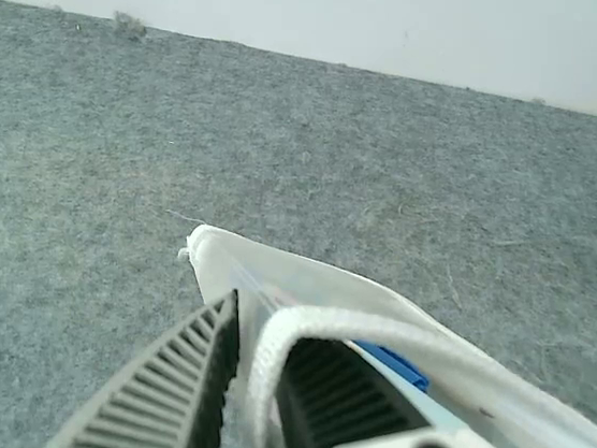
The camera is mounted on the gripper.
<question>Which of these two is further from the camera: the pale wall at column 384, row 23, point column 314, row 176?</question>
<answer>pale wall at column 384, row 23</answer>
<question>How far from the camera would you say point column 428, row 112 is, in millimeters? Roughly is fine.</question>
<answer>406</answer>
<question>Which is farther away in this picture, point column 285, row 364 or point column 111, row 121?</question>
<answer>point column 111, row 121</answer>
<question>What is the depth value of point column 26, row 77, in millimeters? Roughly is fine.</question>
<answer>405</answer>
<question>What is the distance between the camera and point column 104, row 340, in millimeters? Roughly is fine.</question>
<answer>276</answer>
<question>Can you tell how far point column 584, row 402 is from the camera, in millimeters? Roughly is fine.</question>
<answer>264</answer>
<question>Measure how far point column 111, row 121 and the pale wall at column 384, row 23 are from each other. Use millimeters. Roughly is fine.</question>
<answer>256</answer>
